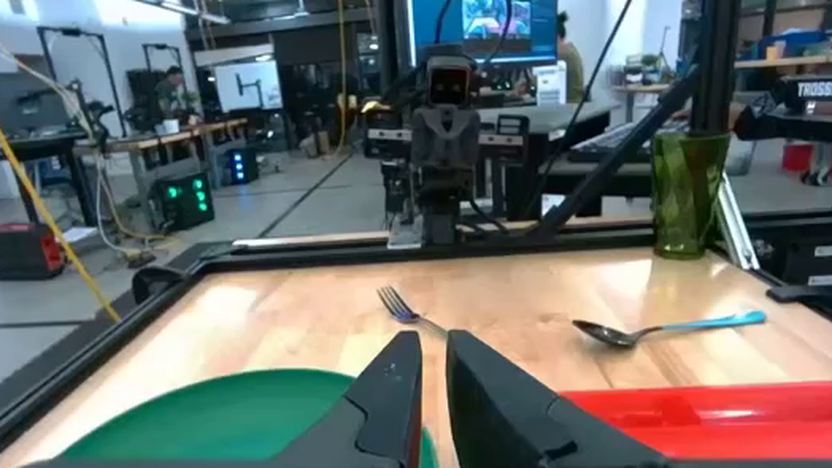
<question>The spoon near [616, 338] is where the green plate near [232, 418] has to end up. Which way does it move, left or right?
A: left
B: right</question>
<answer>B: right</answer>
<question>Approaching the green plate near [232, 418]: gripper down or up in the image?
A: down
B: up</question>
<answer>A: down</answer>
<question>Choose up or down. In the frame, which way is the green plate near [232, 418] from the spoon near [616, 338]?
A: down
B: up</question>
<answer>A: down</answer>
